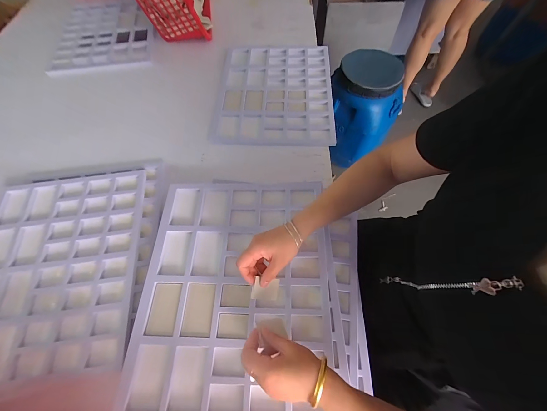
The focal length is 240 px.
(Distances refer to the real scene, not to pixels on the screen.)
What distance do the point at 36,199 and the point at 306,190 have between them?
0.645m

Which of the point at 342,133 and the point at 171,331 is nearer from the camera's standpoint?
the point at 171,331

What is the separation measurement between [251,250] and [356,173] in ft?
0.707

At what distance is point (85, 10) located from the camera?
897mm

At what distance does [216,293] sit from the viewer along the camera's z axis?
0.441m

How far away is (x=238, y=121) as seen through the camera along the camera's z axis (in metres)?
0.674

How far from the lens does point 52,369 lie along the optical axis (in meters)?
0.418

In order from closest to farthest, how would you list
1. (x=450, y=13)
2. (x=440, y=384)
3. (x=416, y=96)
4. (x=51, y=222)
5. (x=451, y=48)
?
(x=440, y=384)
(x=51, y=222)
(x=450, y=13)
(x=451, y=48)
(x=416, y=96)

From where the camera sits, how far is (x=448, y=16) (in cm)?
119.6

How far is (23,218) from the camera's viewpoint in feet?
1.780

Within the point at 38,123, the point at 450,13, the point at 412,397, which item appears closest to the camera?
the point at 412,397

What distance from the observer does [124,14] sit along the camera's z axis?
902 mm

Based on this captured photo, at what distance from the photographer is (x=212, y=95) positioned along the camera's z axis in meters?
0.737

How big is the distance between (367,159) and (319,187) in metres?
0.158

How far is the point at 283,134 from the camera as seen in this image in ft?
2.149

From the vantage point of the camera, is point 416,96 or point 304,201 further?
point 416,96

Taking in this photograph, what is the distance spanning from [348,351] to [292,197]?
0.308 meters

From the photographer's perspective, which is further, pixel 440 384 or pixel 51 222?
pixel 51 222

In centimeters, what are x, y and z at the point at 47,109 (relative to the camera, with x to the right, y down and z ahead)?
(-66.3, -28.1, 69.0)

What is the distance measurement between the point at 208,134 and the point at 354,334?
0.587 metres

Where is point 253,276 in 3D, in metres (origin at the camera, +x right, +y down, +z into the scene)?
(-0.034, 0.123, 0.406)

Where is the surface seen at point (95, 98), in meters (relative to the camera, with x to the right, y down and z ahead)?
(-0.568, -0.340, 0.748)

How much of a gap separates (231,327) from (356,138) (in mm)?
1058
